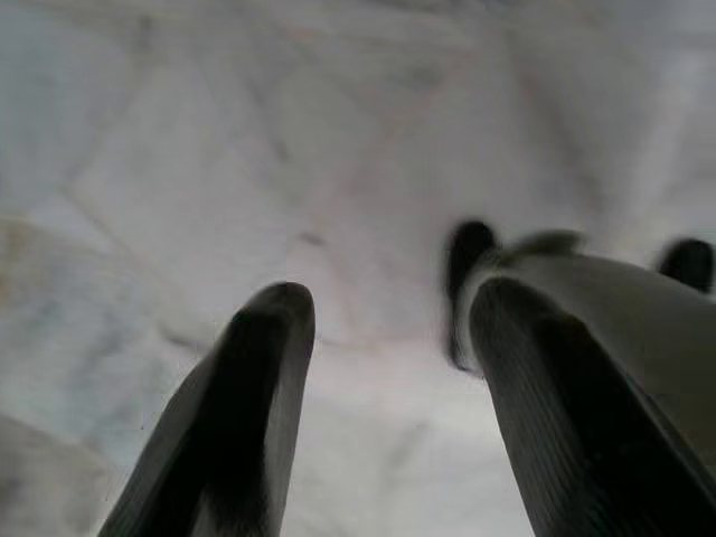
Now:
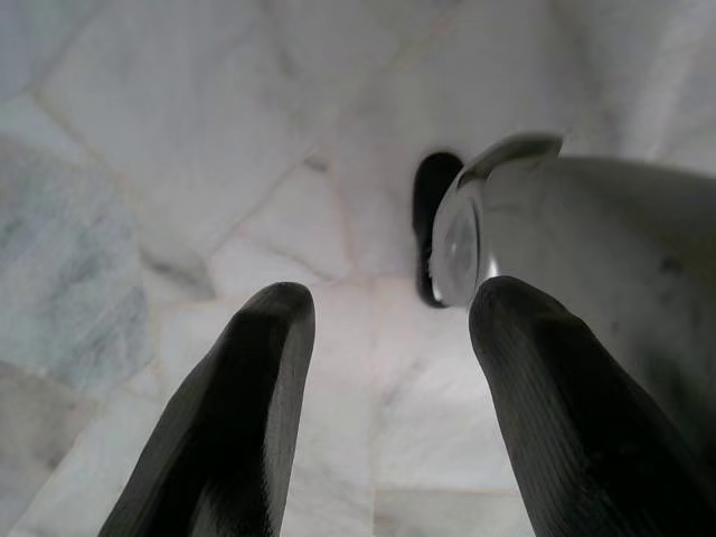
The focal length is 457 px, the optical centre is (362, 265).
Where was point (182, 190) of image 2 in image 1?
[194, 269]
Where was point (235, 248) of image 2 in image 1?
hidden
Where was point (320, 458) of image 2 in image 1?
[334, 519]
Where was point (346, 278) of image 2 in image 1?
[348, 342]
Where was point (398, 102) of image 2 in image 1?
[387, 176]
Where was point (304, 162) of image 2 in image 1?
[303, 238]
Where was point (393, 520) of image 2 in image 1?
out of view
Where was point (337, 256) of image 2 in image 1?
[338, 323]
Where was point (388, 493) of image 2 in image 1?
out of view
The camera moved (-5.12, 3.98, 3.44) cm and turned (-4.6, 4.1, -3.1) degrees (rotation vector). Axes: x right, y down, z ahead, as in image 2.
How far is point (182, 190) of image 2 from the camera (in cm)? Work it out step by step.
In image 1: (194, 269)
Lens distortion: small
Without the rotation = (194, 269) rotated by (4.6, -4.1, 3.1) degrees = (156, 222)
Parallax in y = 222 - 190 = 32 px
Pixels from centre = 222 - 265 = -43 px
Depth = (focal length × move down - pixels from centre × move ahead) / parallax = (457 × 3.98 - (-43) × 3.44) / 32 = (1818.86 - (-147.92)) / 32 = 1966.78 / 32 = 61.5 cm
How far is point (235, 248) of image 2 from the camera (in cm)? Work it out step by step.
In image 1: hidden, so can't triangulate
Depth ≈ 63.8 cm
